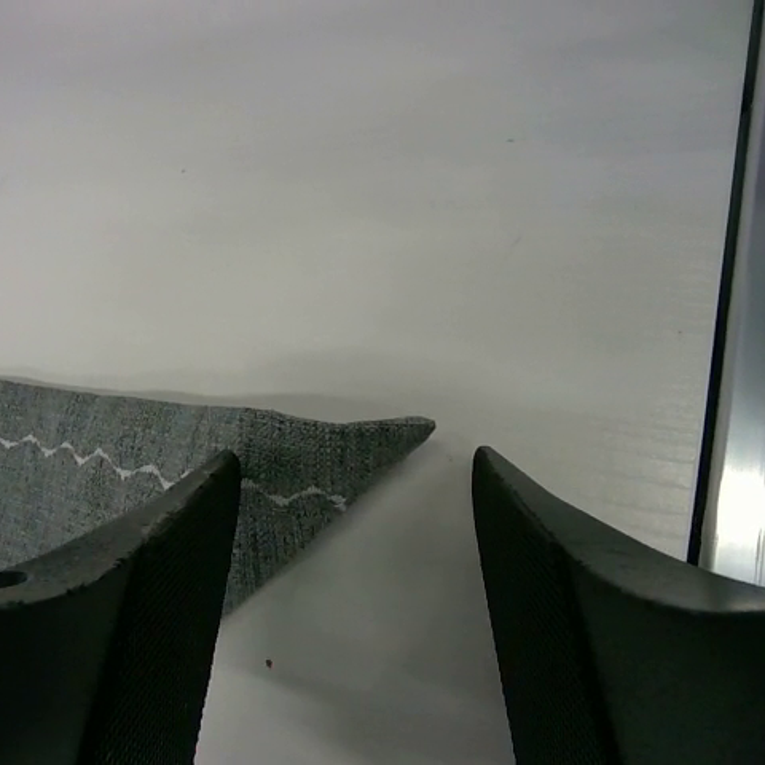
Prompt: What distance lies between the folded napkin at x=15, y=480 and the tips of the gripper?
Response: 13.3 centimeters

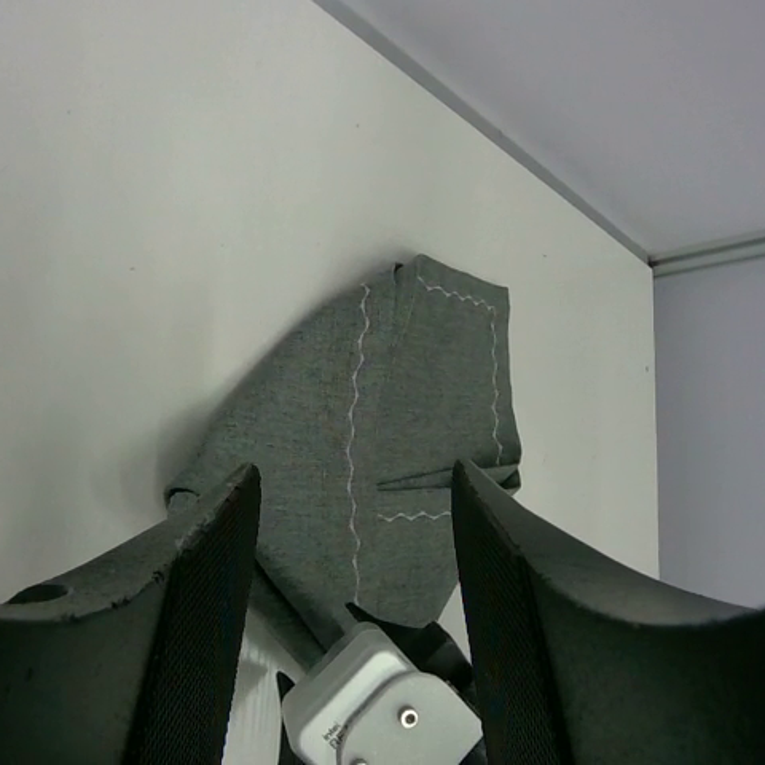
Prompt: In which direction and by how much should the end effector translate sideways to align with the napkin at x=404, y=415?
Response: Right by 3.6 centimeters

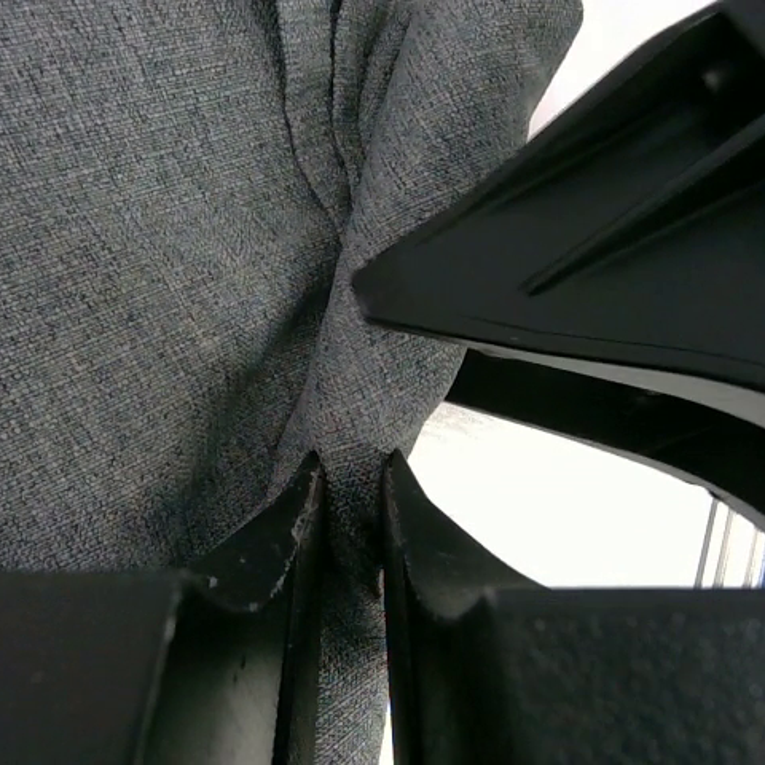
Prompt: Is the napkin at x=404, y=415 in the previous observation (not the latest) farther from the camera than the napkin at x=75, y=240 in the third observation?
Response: Yes

